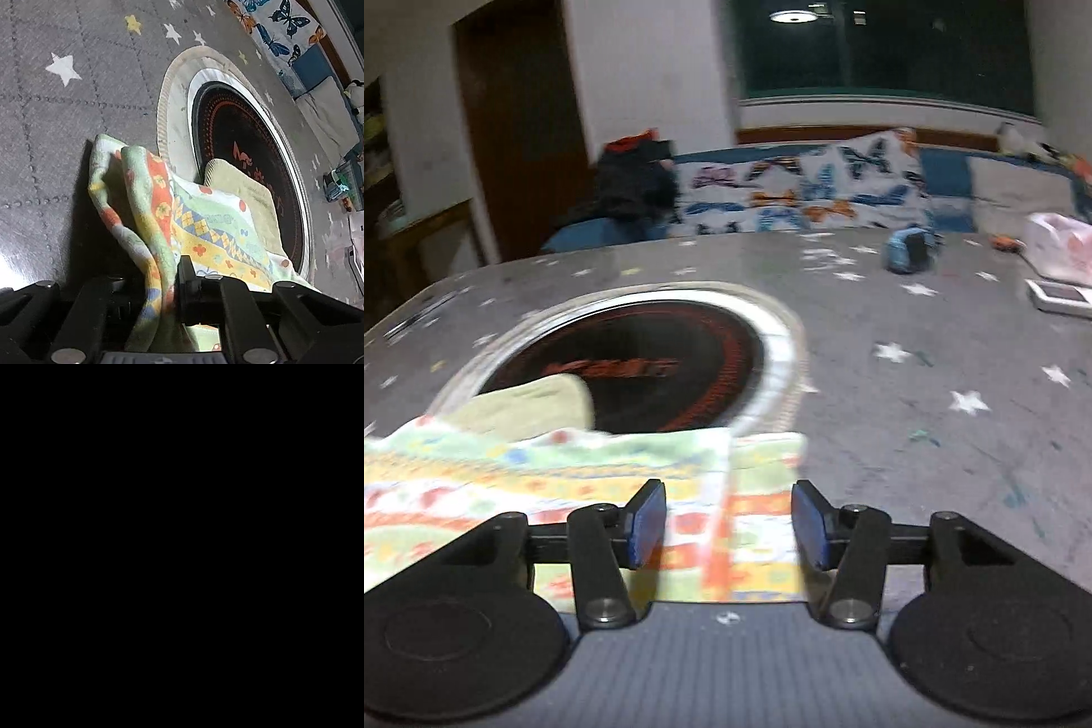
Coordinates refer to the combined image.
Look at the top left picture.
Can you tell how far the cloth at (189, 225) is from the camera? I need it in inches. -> About 7.0 in.
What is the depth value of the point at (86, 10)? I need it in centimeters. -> Approximately 21.0 cm.
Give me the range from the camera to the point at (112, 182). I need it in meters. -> Somewhere near 0.158 m.
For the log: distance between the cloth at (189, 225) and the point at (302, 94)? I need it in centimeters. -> Around 216.5 cm.
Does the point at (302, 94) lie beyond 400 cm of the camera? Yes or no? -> No.
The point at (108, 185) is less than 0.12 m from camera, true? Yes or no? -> No.
